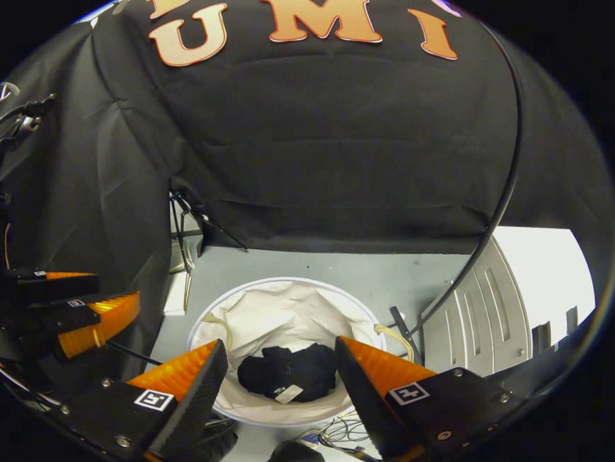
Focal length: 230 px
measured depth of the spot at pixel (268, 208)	103 cm
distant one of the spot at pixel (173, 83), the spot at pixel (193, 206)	the spot at pixel (193, 206)
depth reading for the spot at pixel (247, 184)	94 cm
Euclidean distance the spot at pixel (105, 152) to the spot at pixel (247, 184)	65 cm
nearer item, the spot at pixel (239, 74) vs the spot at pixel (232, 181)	the spot at pixel (239, 74)
